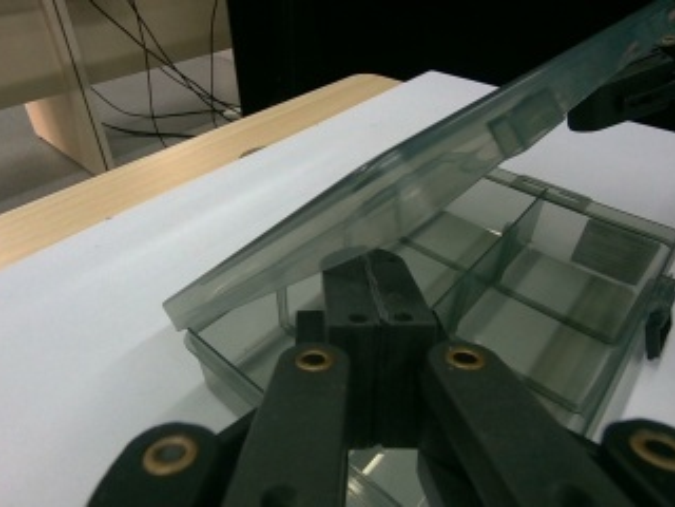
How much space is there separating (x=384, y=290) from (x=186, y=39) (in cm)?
169.0

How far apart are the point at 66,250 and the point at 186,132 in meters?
1.64

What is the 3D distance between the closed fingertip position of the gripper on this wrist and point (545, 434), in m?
0.06

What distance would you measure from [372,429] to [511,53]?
3.192 ft

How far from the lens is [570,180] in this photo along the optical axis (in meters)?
0.35

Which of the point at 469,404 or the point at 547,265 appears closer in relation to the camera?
the point at 469,404

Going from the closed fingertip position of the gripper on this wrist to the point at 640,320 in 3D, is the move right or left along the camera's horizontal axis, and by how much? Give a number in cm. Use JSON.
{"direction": "right", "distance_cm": 11.6}

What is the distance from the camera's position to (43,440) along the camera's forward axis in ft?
0.58

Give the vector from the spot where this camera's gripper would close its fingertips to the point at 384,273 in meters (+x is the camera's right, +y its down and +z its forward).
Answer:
(0.004, -0.003, -0.019)

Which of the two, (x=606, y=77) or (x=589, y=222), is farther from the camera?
(x=589, y=222)

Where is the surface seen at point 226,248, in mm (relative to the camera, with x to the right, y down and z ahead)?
(-66, -3, 273)

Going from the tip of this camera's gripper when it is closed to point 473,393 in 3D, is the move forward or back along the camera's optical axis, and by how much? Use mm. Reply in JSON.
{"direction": "back", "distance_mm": 51}

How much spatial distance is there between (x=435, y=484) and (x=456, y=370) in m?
0.02

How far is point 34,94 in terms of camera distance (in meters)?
1.26

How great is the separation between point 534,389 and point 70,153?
177.2cm

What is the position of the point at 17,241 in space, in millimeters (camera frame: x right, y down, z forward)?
(-218, -8, 303)

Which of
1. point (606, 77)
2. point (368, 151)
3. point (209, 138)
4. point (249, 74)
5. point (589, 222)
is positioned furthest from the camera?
point (249, 74)

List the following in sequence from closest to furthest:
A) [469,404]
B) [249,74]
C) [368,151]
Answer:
[469,404]
[368,151]
[249,74]

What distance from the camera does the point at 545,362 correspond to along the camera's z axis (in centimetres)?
21.3

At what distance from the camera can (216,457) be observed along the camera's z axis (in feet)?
0.18

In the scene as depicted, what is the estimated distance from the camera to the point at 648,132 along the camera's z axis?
42.5 cm

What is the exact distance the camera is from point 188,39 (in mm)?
1531

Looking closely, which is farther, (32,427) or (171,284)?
(171,284)

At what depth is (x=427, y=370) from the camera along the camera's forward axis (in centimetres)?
7.1

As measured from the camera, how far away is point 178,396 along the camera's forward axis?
0.19 meters

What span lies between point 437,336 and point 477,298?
16.8 centimetres

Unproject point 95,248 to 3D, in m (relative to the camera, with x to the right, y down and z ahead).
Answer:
(-0.144, -0.003, 0.268)
